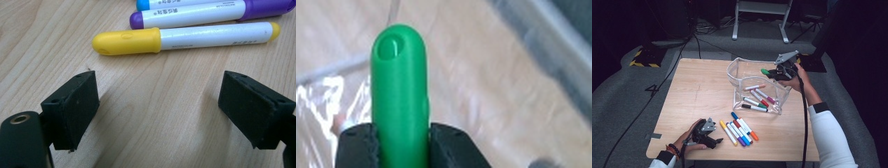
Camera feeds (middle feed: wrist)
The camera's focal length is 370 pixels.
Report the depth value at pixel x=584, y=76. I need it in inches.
5.3 inches
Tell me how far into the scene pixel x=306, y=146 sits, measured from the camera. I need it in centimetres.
28.5 centimetres
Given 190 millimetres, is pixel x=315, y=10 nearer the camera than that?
no
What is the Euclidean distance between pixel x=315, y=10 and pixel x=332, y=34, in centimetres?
3.2 centimetres
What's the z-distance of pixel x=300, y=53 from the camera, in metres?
0.328 metres
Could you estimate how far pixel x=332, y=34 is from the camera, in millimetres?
352 millimetres
